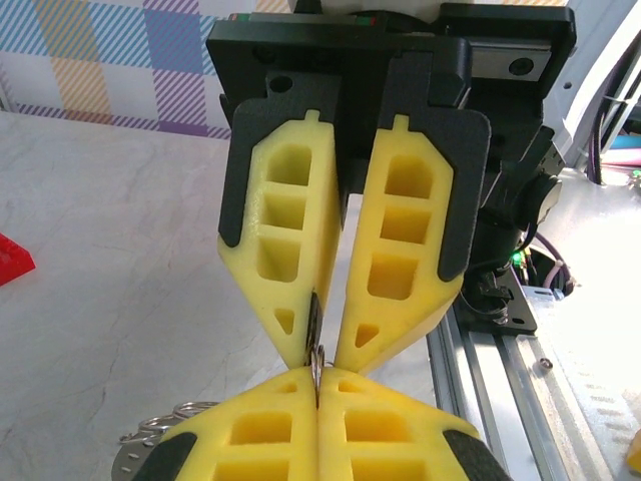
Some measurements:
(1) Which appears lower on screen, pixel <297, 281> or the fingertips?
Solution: The fingertips.
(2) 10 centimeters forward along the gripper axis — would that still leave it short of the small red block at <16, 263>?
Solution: Yes.
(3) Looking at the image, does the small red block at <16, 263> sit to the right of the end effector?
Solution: No.
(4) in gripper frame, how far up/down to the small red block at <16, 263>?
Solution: Down by 9.6 centimeters.
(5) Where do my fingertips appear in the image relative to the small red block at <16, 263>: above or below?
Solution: Below.
